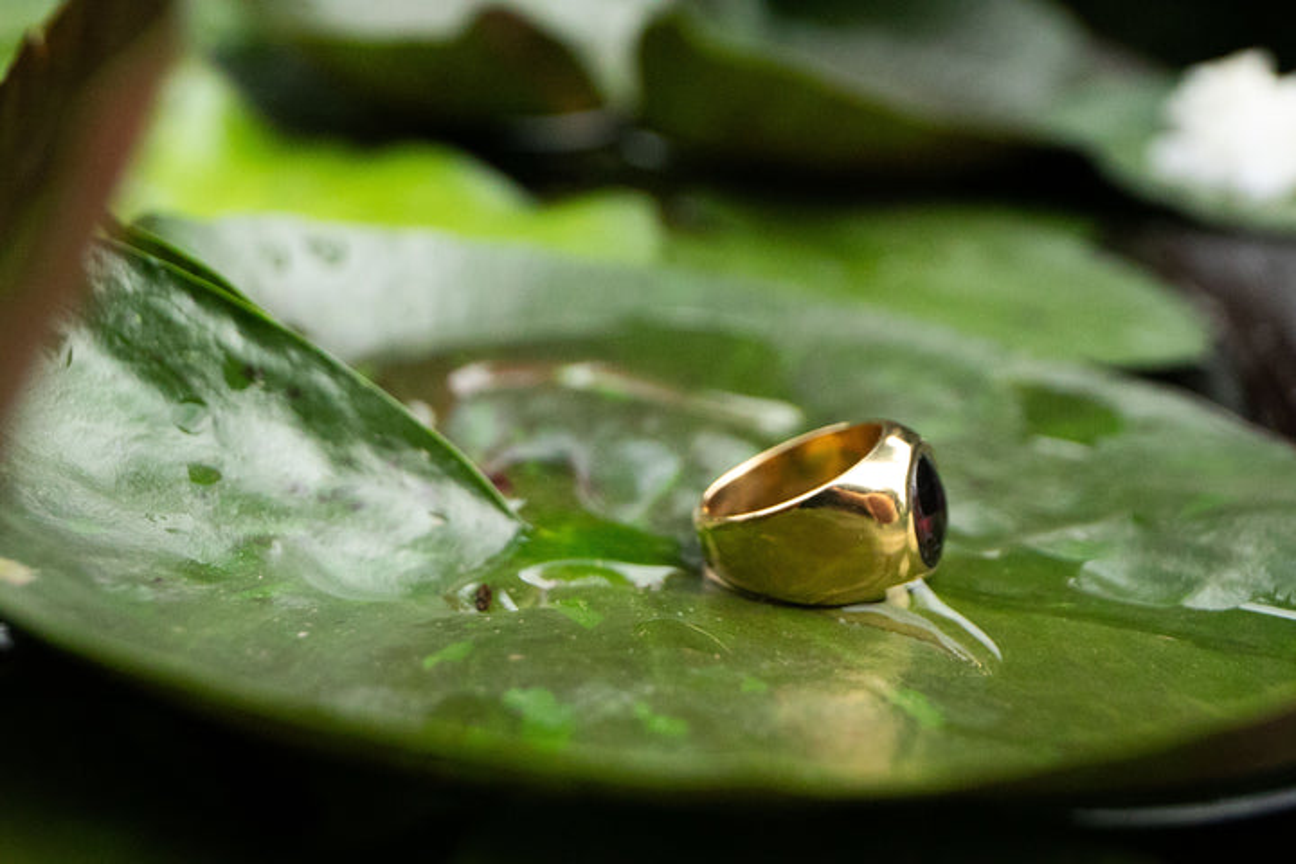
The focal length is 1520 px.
> Could you estimate how far the spot at x=49, y=135 is from the camera?
11.7 centimetres
> What is the true 3D distance from the spot at x=245, y=553 to the black tourmaline stone near x=929, y=512?
6.5 centimetres
> What distance is the spot at x=141, y=252 from the camera at?
14.0 centimetres
